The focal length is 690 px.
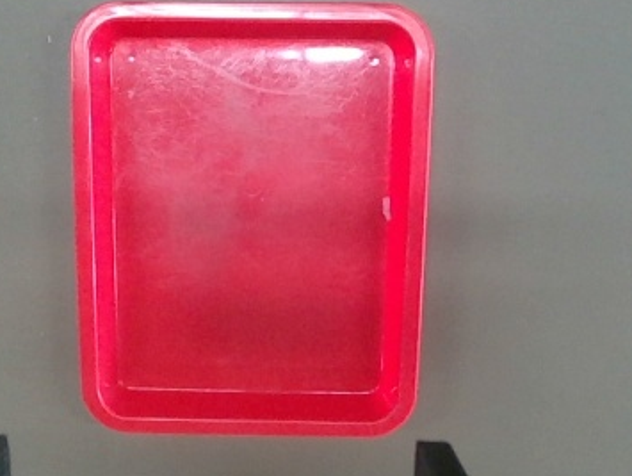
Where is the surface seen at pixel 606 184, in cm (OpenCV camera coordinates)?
(22.6, -4.2, 55.5)

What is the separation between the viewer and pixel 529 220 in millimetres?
557

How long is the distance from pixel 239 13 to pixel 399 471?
0.40 meters

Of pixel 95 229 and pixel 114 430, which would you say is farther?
pixel 114 430

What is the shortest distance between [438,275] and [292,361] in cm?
13.7

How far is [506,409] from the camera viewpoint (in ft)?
1.94

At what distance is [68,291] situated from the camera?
551mm

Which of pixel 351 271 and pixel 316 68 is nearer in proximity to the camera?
pixel 316 68

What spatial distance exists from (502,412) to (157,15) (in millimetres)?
421

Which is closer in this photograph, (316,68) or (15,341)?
(316,68)

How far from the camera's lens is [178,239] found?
0.55 meters

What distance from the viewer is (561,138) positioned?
545 mm

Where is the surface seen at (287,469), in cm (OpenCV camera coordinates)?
(-2.5, 19.5, 59.1)

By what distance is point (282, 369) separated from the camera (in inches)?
22.44

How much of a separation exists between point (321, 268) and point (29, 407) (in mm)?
273

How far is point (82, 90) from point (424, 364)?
0.35 m

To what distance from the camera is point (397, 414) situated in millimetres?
557

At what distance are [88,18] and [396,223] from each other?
27.7 centimetres

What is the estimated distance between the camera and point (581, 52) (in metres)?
0.53

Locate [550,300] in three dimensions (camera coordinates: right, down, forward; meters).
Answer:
(0.188, 0.050, 0.572)

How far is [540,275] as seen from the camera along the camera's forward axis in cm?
56.7
